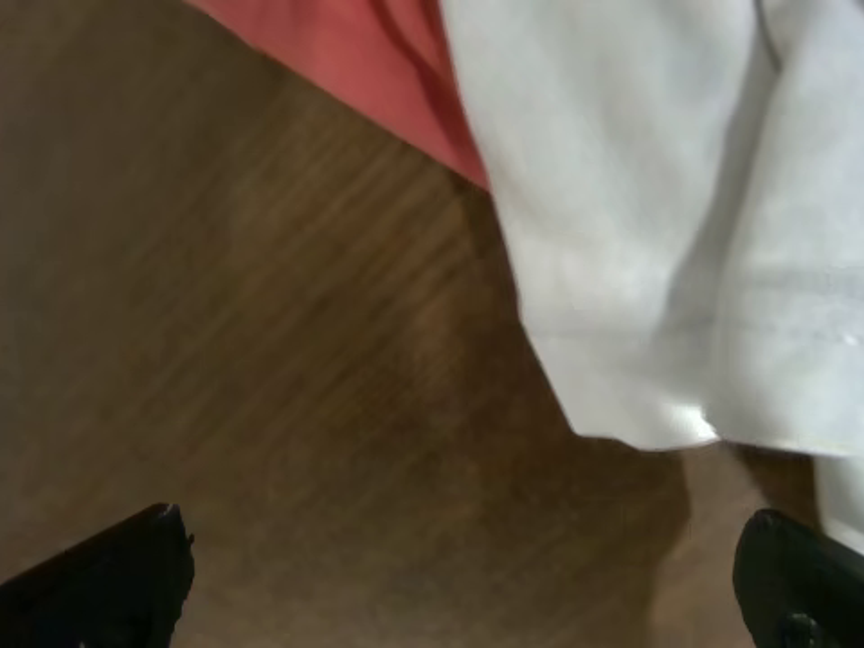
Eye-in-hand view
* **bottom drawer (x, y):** can't see any bottom drawer
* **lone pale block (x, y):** lone pale block not visible
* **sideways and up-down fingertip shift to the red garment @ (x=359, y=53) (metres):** 0.021 to the left, 0.072 up
